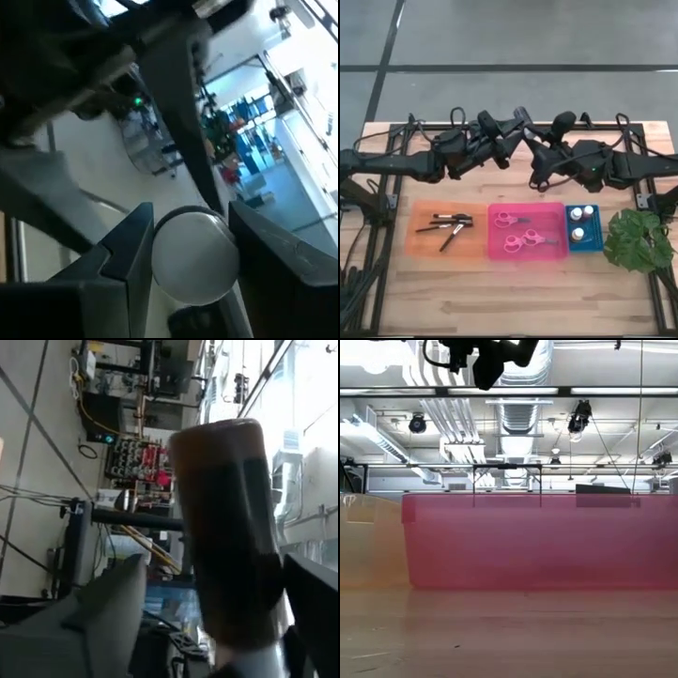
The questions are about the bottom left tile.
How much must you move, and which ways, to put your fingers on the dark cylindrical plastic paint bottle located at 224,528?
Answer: Right: 1 mm, then up: 19 mm, then back: 10 mm.
